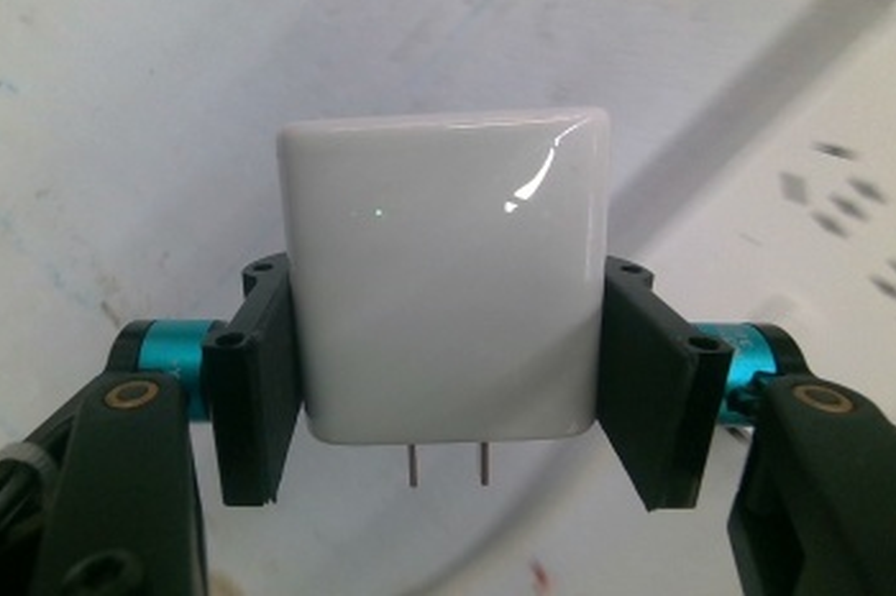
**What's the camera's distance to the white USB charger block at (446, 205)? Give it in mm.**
around 86mm

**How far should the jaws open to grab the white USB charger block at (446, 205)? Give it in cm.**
around 5cm

